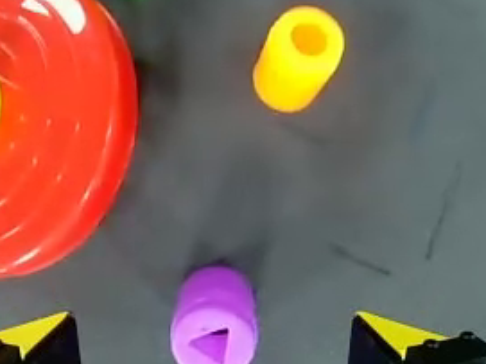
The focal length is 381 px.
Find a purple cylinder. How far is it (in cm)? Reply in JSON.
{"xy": [216, 323], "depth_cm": 12.5}
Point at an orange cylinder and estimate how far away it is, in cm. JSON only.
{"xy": [298, 58], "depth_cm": 12.6}
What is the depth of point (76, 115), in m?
0.157
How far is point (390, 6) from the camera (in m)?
0.177
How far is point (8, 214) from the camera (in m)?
0.154
